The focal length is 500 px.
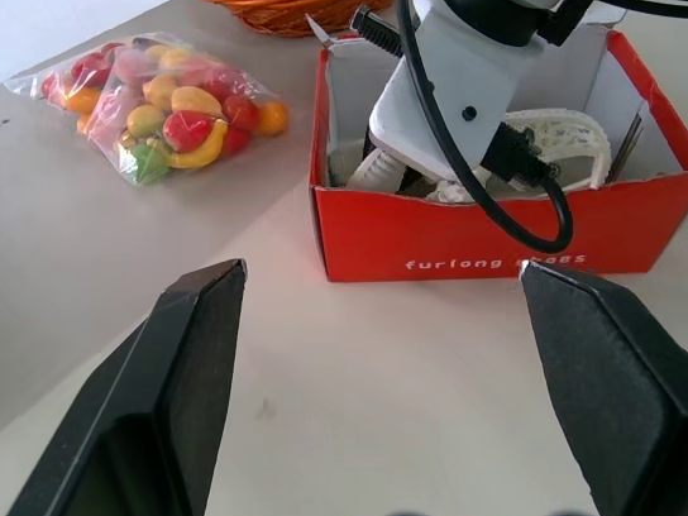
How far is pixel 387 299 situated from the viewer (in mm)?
287

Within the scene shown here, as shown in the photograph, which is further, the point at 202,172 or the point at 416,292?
the point at 202,172

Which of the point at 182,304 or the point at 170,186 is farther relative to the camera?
the point at 170,186

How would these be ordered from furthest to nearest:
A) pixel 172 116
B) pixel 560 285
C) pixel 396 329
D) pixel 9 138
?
pixel 9 138
pixel 172 116
pixel 396 329
pixel 560 285

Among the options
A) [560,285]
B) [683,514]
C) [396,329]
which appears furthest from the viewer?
[396,329]

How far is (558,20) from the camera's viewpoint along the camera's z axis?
19.1 cm

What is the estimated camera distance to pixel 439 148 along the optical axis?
187 millimetres

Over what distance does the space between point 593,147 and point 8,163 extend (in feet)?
1.483

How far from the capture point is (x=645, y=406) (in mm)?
64

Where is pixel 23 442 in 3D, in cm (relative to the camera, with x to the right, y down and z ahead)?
(-17.0, 9.8, 26.2)

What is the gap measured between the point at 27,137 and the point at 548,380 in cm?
49.9

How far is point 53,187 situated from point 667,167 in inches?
16.73

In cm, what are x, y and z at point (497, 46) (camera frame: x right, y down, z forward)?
(6.1, -8.4, 19.4)

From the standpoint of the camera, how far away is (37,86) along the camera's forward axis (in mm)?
424

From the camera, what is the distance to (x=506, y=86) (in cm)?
19.3

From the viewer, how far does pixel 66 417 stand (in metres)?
0.062

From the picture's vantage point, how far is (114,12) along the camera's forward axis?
58.1cm

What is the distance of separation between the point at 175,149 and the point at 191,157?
12mm

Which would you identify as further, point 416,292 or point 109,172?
point 109,172

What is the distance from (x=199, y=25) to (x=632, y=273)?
1.631 ft

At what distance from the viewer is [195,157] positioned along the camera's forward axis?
0.361 m

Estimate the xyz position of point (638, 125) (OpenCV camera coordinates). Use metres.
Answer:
(0.165, -0.074, 0.274)

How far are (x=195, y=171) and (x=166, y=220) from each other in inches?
2.06
